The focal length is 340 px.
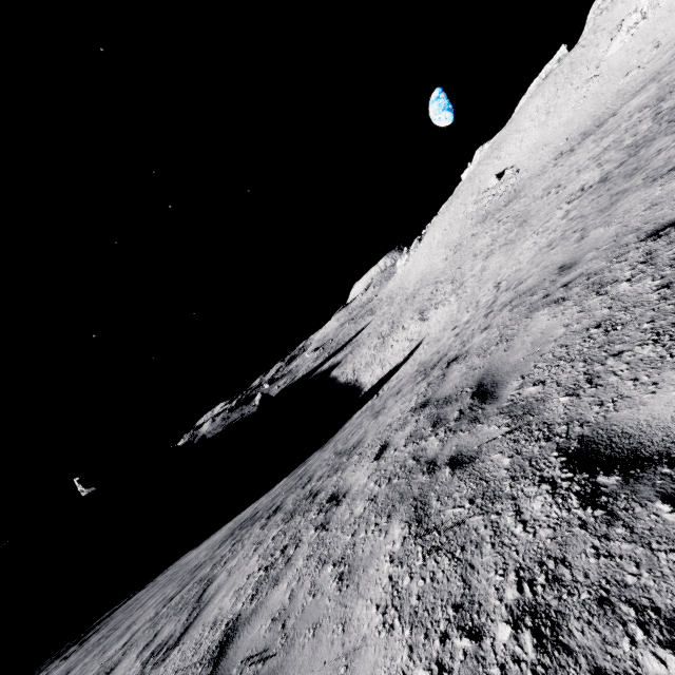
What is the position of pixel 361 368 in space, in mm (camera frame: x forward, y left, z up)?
(45156, -3175, -4163)

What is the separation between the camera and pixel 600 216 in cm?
866

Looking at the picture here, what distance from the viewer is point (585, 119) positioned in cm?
3878

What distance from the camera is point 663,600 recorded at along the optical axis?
1.21 metres

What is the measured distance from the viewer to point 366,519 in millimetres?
3535

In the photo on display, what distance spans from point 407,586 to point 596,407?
5.87 feet

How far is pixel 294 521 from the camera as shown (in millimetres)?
5812

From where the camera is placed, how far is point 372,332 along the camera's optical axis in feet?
201

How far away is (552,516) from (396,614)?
44.6 inches

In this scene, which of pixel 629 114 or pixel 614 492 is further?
pixel 629 114

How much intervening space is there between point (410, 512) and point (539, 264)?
970 cm

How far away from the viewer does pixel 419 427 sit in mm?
4887

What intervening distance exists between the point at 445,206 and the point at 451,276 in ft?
161

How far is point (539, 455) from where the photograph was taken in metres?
2.40

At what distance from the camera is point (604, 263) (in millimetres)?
4961

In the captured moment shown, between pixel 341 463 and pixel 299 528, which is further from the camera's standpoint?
pixel 341 463

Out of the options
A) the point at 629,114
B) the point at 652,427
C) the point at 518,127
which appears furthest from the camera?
the point at 518,127

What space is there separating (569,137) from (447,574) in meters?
52.9

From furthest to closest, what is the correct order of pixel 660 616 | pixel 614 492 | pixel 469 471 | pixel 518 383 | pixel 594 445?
pixel 518 383 > pixel 469 471 > pixel 594 445 > pixel 614 492 > pixel 660 616

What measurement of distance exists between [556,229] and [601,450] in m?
16.0

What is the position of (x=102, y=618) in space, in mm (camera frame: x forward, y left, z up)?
(17062, 11864, -14210)

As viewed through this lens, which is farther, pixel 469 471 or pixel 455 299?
pixel 455 299

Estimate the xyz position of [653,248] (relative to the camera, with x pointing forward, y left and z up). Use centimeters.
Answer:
(399, -374, 105)
